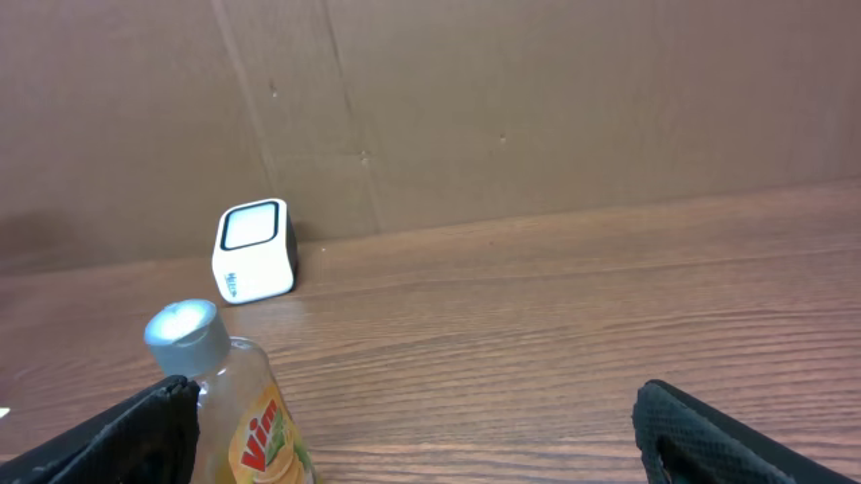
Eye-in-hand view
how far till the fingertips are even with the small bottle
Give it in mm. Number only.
77
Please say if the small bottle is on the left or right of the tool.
left
